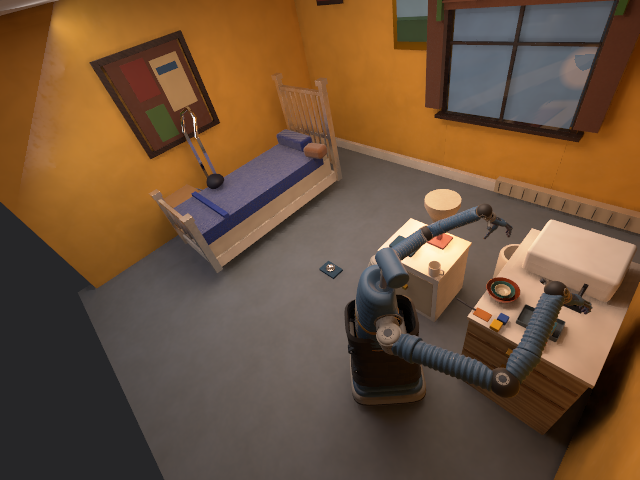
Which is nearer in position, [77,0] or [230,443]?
[230,443]

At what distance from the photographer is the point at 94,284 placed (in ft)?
13.14

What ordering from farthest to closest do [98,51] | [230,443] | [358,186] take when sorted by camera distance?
1. [358,186]
2. [98,51]
3. [230,443]

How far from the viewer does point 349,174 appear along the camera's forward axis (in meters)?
4.78

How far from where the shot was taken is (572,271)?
1.80m

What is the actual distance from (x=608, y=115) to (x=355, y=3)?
2.88 meters

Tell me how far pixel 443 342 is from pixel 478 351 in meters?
0.65

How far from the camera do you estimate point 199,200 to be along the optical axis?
3.73 metres

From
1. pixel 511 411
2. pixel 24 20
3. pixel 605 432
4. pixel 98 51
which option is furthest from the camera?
pixel 98 51

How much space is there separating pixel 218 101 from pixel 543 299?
4.19 metres

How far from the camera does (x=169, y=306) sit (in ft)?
11.74

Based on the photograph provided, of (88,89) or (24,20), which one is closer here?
(24,20)

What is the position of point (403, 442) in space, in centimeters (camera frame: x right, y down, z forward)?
(58.3, 141.5, 221.9)

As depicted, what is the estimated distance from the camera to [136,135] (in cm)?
364.5

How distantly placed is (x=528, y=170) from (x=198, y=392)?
4.02 m

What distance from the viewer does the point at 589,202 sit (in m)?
3.16

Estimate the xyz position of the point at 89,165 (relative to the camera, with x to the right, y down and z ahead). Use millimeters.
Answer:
(-2528, -817, 3484)

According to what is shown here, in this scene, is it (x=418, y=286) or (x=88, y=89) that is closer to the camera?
(x=418, y=286)

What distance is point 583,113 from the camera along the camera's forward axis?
2.73 m

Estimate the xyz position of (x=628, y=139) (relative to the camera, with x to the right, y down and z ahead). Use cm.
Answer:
(266.0, -86.6, 273.8)

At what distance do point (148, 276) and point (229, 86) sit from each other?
105.75 inches

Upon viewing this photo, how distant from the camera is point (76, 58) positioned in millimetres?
3076

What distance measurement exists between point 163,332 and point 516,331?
3.18m
